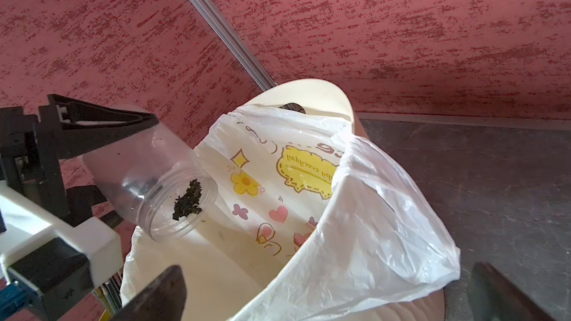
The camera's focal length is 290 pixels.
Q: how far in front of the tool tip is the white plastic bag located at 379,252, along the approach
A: I'd say 7.5 centimeters.
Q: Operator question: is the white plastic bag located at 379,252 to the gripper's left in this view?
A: No
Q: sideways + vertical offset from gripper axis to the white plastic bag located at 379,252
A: It's 3.6 centimeters right and 7.4 centimeters down.
